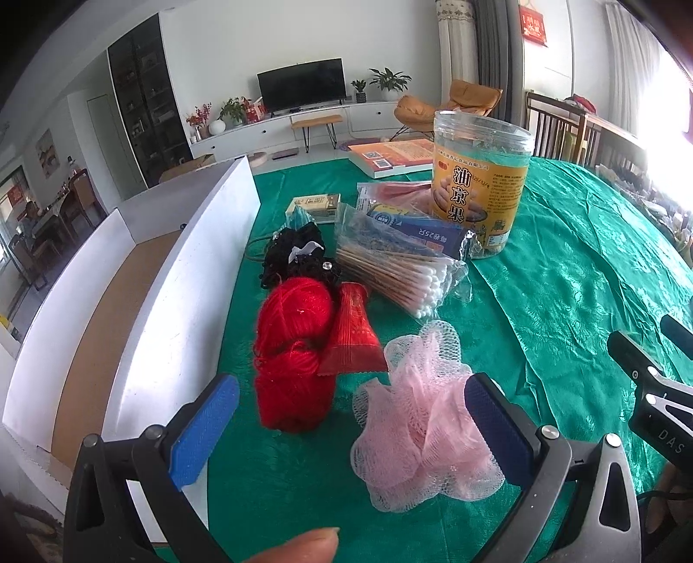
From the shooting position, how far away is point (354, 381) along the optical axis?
20.5 centimetres

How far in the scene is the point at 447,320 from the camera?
23.5 cm

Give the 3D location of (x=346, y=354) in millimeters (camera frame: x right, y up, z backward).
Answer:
(-3, -36, -168)

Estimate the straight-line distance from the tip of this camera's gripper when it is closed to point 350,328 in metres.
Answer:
0.05

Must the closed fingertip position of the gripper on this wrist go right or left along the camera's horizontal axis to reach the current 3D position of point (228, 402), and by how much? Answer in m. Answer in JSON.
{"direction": "left", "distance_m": 0.051}

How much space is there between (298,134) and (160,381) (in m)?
2.83

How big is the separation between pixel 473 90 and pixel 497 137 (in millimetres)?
2350

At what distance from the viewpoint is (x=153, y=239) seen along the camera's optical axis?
42.1 cm

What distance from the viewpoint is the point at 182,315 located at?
7.20 inches

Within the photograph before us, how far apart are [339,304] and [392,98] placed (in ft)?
9.49

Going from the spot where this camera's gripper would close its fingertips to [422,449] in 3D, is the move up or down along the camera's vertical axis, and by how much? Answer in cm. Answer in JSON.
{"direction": "down", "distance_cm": 4.2}

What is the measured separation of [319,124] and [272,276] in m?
2.48

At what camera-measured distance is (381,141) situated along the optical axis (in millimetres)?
2075

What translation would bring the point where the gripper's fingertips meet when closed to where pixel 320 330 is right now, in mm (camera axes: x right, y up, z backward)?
(-22, 11, -61)

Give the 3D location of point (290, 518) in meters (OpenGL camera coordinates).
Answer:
(-0.041, -0.152, -0.133)

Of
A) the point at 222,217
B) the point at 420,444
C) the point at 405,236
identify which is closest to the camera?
the point at 420,444

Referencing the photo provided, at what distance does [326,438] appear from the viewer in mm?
175

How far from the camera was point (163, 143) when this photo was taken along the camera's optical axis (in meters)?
2.14

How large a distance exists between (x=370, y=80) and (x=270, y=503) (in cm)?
309.4

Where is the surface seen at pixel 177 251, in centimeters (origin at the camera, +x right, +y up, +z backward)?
(-14.5, 3.9, -18.7)

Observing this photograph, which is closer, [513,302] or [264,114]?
[513,302]

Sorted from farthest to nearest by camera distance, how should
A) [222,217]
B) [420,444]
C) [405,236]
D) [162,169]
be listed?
[162,169] → [222,217] → [405,236] → [420,444]

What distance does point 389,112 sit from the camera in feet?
7.41

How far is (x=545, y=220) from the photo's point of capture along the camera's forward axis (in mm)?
326

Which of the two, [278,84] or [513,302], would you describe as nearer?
[513,302]

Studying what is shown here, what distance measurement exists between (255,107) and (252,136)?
333mm

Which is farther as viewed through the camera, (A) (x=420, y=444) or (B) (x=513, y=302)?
(B) (x=513, y=302)
